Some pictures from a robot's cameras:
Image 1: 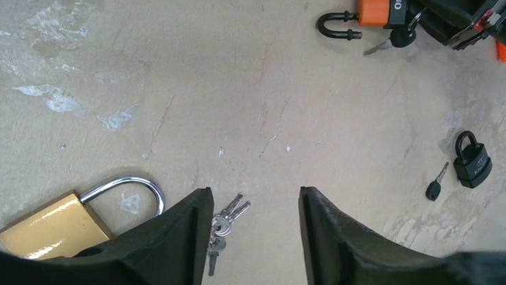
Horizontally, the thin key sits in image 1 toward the right.
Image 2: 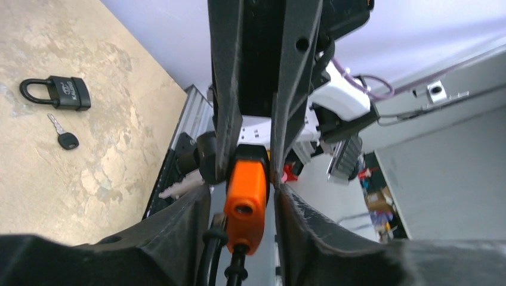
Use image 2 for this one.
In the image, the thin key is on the left.
